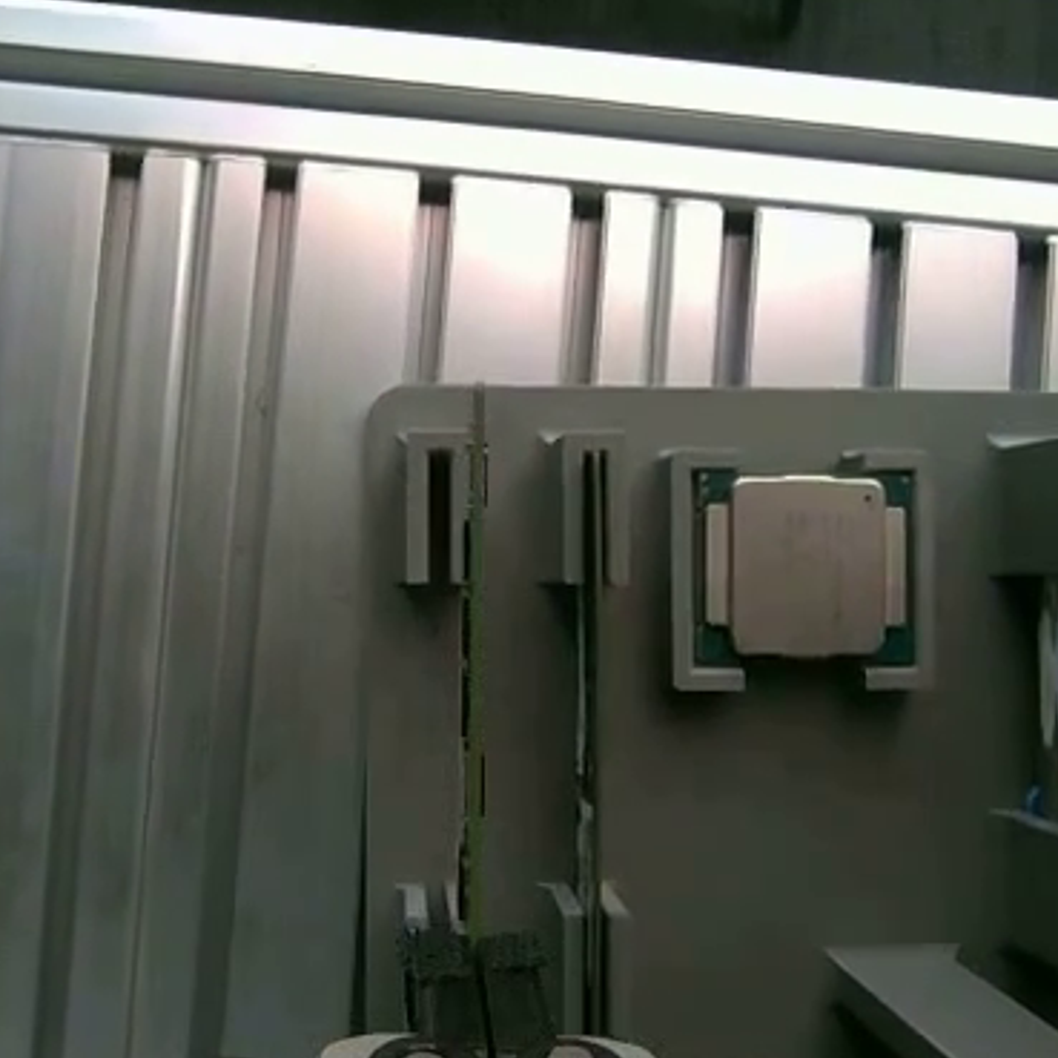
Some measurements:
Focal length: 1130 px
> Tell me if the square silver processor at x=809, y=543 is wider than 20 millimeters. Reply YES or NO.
YES
